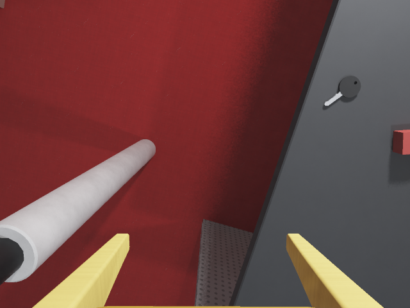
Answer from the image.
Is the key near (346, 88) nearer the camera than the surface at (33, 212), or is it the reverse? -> The key near (346, 88)
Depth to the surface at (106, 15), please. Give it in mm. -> About 1190 mm
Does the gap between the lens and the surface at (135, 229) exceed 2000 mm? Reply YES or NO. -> NO
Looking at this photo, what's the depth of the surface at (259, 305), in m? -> About 0.446 m
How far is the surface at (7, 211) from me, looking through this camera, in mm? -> About 1359 mm
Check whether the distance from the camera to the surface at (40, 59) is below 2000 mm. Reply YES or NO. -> YES
